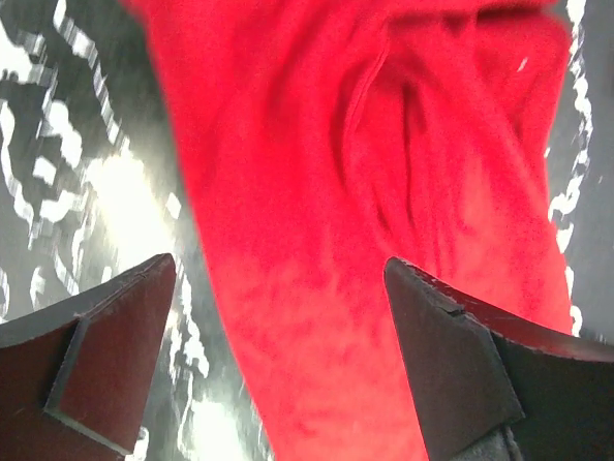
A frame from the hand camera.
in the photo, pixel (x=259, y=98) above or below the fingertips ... Above.
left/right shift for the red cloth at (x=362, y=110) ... Right 0.042 metres.
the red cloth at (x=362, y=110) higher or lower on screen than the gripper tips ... Higher.
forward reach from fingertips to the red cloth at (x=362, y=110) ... 0.099 metres.
